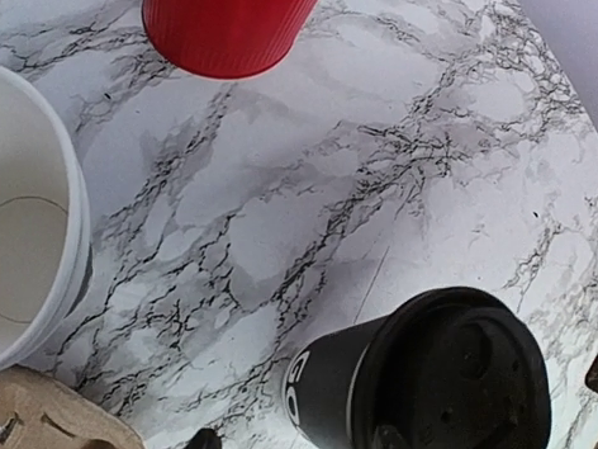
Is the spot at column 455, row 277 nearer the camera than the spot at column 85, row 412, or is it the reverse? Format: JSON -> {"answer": "spot at column 85, row 412"}
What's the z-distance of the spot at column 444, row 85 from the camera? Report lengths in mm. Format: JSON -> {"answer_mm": 317}
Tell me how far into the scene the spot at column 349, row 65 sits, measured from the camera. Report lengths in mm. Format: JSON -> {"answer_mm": 288}
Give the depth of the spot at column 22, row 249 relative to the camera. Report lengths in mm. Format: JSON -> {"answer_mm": 177}
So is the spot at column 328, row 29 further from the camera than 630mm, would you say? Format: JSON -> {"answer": false}
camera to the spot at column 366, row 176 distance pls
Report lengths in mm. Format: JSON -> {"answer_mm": 273}
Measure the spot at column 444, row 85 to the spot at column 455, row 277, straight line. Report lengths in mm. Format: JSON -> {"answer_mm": 151}
